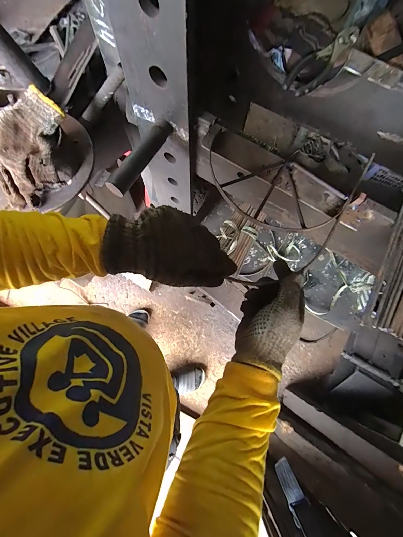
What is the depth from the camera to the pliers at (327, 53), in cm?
46.7
